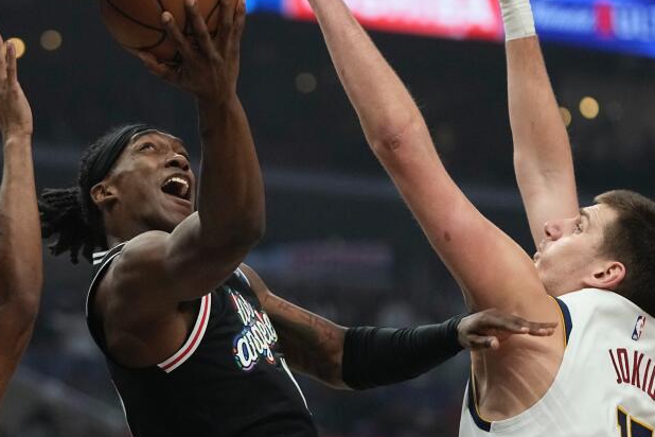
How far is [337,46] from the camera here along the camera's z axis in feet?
12.9

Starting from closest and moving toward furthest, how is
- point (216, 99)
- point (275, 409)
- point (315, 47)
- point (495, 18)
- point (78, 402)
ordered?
point (216, 99)
point (275, 409)
point (78, 402)
point (495, 18)
point (315, 47)

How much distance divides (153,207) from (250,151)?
0.82 metres

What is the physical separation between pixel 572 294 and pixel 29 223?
1394 millimetres

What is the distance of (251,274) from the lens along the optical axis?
4.70 metres

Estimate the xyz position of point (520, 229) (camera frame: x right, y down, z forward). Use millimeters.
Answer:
(3318, 193, 27992)

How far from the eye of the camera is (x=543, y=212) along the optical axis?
4.42m

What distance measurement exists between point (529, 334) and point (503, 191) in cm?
2375

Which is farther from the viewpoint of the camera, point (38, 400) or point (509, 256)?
point (38, 400)

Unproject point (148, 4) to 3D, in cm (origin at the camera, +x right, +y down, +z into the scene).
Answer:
(-41, -49, 371)

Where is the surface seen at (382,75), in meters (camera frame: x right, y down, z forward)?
(0.13, -0.34, 3.90)

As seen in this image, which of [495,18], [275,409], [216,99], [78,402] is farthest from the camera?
[495,18]

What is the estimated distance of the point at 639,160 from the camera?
28368mm

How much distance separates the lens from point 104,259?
4101 mm

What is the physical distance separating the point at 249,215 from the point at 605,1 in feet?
68.6

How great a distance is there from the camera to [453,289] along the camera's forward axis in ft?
86.5

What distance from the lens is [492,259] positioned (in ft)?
12.4

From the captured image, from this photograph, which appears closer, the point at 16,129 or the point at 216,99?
the point at 216,99

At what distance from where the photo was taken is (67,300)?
21.8 m

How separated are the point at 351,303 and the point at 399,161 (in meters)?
20.8

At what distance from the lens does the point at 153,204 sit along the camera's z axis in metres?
4.20

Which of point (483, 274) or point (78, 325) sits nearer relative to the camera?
point (483, 274)

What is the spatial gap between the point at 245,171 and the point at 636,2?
21359mm
